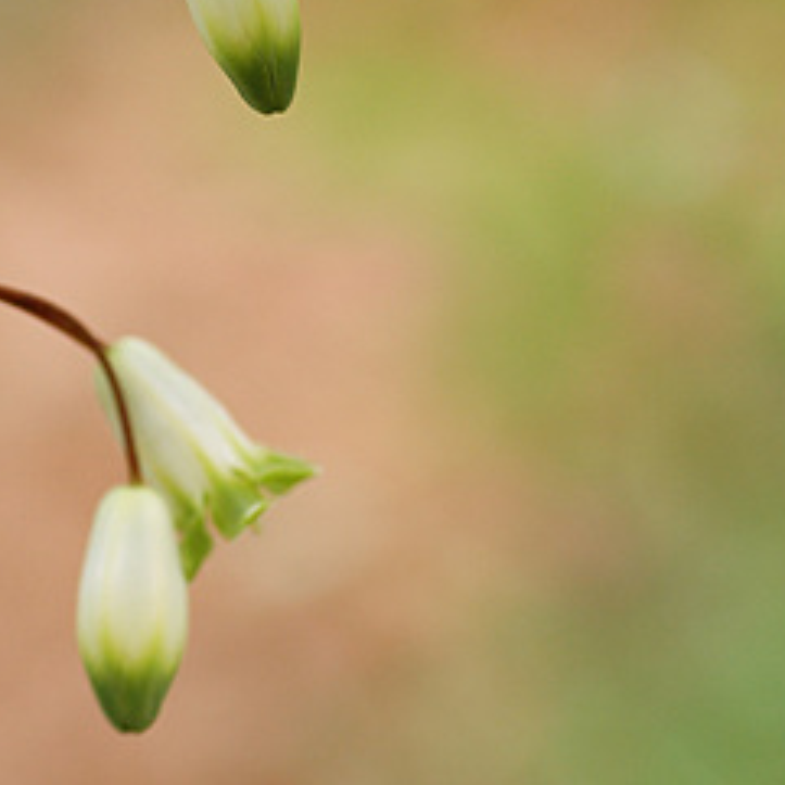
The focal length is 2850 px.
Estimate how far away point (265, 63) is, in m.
0.194
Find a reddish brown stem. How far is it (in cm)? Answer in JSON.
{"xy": [37, 314], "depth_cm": 22.3}
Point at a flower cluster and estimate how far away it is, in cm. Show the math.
Pixel: (164, 526)
Edges: (118, 727), (197, 382)
Size in the image = √((197 − 118)² + (727 − 382)²) = 354 px
Actual size ≈ 2.8 cm
Distance = focal length × actual size / size in the image = 2850 × 2.8 / 354 = 22.5 cm
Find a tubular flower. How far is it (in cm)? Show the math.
Pixel: (131, 607)
Edges: (131, 731), (135, 486)
Size in the image = √((135 − 131)² + (731 − 486)²) = 245 px
Actual size ≈ 1.9 cm
Distance = focal length × actual size / size in the image = 2850 × 1.9 / 245 = 22.1 cm
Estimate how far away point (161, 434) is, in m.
0.225
